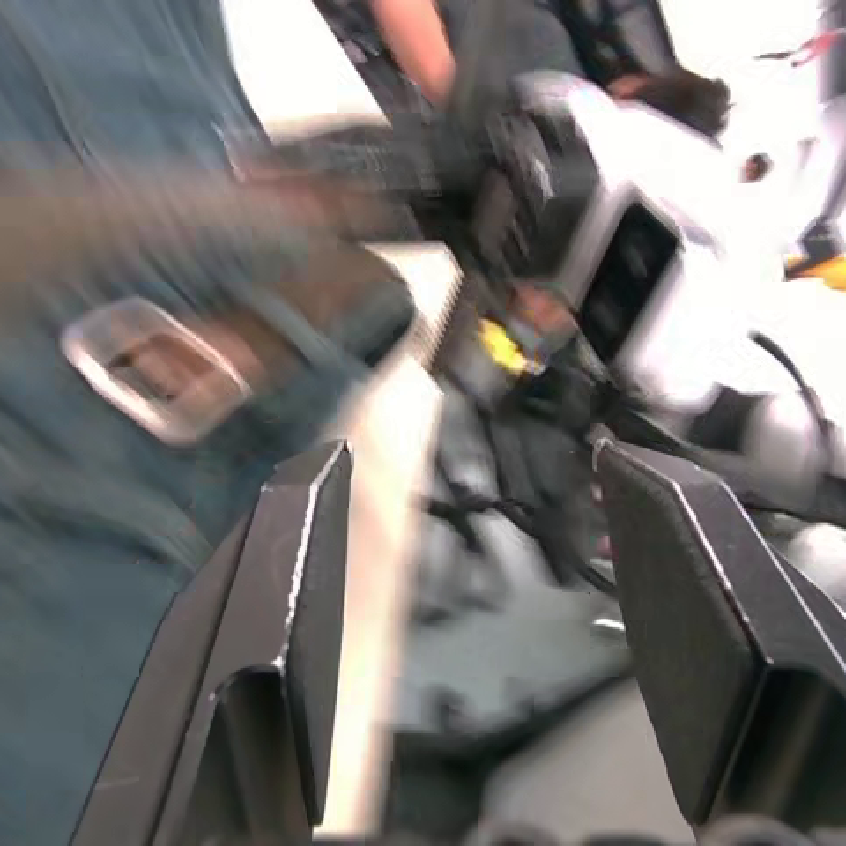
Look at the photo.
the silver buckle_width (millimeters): 55
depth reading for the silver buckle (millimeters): 217
